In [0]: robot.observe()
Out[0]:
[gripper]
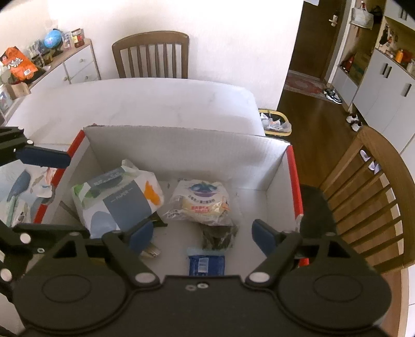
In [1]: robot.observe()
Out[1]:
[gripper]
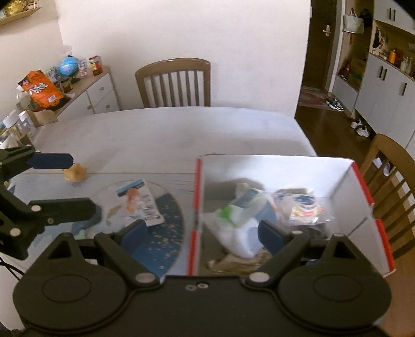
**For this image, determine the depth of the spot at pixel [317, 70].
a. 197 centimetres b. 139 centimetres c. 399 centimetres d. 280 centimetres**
a

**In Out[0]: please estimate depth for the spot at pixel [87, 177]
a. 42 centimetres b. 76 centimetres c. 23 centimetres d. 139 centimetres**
c

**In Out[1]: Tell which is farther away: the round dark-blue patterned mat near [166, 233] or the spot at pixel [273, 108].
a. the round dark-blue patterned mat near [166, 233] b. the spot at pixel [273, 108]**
b

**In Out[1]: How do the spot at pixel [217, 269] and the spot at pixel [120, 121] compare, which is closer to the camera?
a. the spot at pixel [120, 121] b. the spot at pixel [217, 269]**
b

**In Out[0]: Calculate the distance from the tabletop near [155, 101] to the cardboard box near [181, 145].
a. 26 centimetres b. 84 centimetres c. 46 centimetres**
a

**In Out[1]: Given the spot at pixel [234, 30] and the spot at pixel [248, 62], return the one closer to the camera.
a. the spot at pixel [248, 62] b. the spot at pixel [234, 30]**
b

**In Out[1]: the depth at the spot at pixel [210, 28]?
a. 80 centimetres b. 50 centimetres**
a

